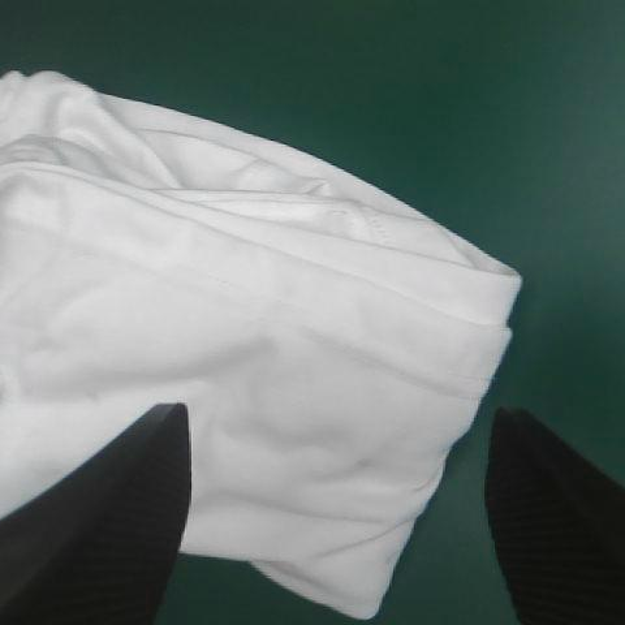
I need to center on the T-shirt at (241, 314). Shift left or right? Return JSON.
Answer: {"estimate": "left"}
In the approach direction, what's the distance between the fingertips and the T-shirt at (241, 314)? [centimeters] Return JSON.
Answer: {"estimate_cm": 8.6}
